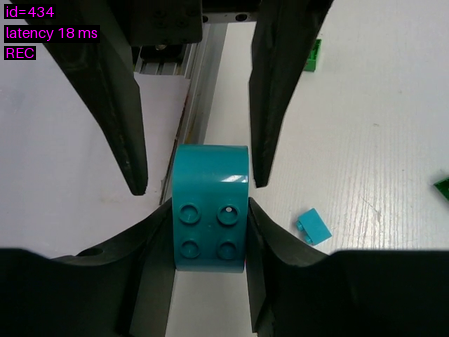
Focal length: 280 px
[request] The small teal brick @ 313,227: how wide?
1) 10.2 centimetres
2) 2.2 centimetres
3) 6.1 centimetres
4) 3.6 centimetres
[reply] 2
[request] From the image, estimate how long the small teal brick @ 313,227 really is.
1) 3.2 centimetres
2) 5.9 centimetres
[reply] 1
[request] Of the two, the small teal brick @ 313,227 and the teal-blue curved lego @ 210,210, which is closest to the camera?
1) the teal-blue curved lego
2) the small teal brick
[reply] 1
